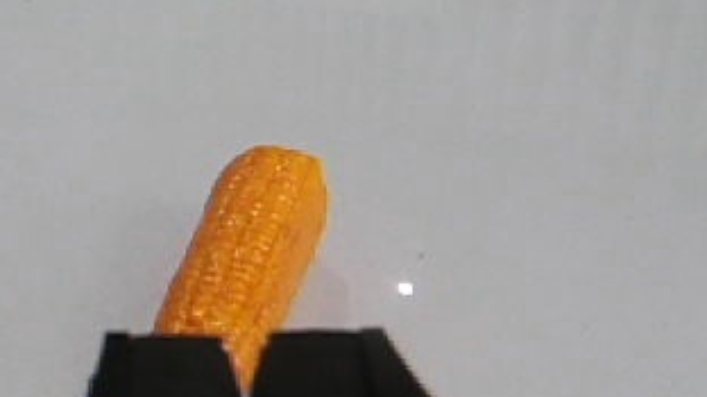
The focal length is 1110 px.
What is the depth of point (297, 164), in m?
0.428
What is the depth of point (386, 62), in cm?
62.4
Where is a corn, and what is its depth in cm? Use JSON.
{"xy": [252, 243], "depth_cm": 38.6}
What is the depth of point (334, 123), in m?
0.555
